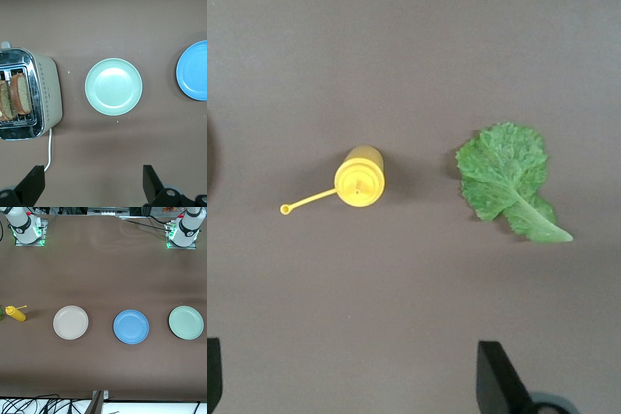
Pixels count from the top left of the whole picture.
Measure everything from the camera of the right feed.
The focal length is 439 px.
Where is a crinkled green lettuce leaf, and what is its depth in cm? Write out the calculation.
Position in the image: (507, 177)
Opposite edges: (490, 127), (524, 237)
Apparent size = sqrt((524 - 490)^2 + (237 - 127)^2) = 115 px
Real size: about 14.3 cm
Depth = focal length * real size / apparent size = 439 * 14.3 / 115 = 54.6 cm
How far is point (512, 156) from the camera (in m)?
0.54
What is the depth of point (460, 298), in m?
0.59
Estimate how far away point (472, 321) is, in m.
0.60
